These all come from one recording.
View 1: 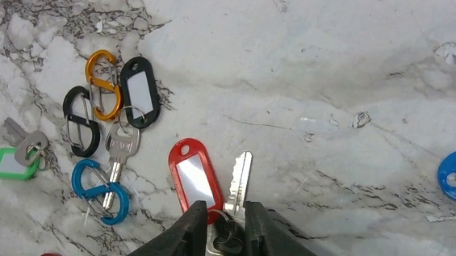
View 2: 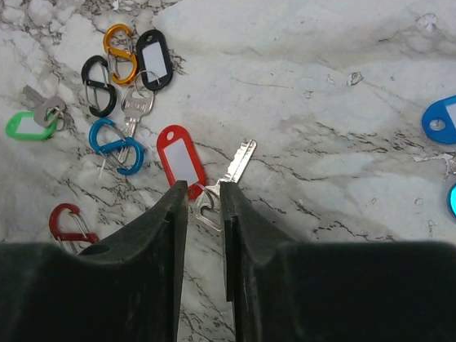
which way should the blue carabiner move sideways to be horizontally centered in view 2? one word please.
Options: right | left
left
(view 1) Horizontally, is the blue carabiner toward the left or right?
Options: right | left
left
